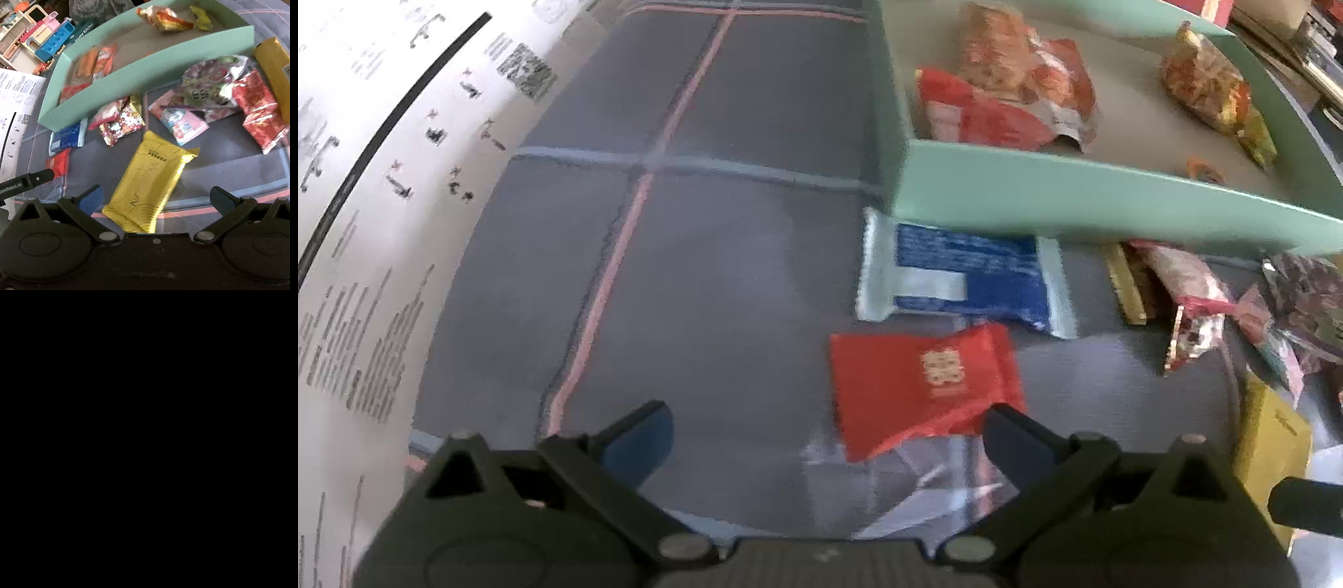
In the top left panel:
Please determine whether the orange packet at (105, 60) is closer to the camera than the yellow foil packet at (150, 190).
no
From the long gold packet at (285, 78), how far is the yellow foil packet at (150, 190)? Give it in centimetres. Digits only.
20.2
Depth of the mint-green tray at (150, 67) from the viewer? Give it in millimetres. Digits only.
201
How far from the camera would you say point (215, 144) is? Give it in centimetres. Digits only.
16.9
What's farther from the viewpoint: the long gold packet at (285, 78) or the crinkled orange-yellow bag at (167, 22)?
crinkled orange-yellow bag
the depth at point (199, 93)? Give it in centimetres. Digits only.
14.6
